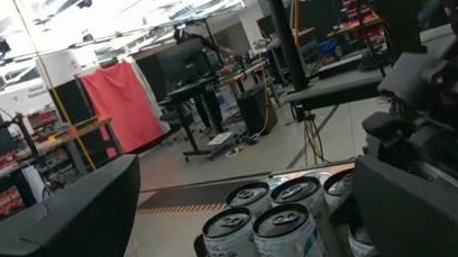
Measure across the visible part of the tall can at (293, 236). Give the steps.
Real span ~ 5.3 cm
Edge pixels: (258, 251), (316, 228)
Span in pixels = sqrt((316 - 258)**2 + (251 - 228)**2) = 62 px
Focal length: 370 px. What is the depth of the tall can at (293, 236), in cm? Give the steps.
Distance from the camera = focal length * real span / span in pixels = 370 * 5.3 / 62 = 31.6 cm
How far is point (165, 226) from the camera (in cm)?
313.7
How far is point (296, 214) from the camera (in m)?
0.325
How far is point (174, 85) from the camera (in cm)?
452.7
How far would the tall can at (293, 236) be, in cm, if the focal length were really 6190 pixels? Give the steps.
Distance from the camera = focal length * real span / span in pixels = 6190 * 5.3 / 62 = 529.1 cm
